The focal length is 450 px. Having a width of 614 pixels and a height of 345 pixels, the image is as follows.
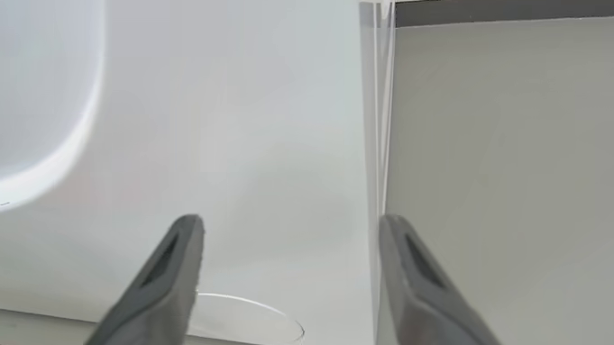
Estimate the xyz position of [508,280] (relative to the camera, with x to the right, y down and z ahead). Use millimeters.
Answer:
(203, 110, 453)

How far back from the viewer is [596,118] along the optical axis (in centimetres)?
58.2

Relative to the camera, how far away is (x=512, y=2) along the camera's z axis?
0.728 meters

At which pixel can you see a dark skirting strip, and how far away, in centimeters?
[609,0], 69.8 centimeters

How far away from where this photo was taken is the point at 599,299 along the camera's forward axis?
1.395 feet

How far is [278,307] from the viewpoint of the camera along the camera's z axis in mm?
336

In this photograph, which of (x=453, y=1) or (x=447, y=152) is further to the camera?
(x=453, y=1)

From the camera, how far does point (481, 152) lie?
0.573 metres

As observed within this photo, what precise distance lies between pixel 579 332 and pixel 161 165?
403 mm

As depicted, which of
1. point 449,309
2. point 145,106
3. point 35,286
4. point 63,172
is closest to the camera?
point 449,309

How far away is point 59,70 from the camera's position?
0.206 meters

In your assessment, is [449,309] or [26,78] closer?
[449,309]

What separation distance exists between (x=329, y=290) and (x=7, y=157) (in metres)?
0.225

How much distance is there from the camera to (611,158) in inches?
21.08

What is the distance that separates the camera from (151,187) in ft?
0.777

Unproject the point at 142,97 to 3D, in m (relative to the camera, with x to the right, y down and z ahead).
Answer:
(-0.070, -0.032, 0.186)

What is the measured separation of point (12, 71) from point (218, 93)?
0.385 ft

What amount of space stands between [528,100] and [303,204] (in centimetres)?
50.8
